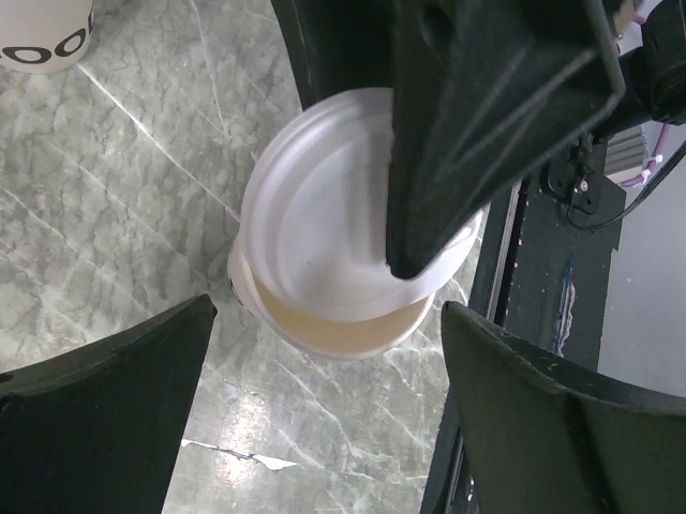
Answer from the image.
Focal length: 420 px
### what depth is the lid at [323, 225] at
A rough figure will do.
approximately 131 mm

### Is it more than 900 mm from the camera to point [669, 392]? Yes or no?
no

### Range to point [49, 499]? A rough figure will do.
approximately 73 mm

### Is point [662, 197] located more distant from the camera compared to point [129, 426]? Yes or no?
yes

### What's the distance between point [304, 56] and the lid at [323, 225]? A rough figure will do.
approximately 50 mm

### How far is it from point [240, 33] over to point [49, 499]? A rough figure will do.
approximately 280 mm

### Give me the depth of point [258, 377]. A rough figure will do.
approximately 256 mm

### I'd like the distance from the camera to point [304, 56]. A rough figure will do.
approximately 123 mm

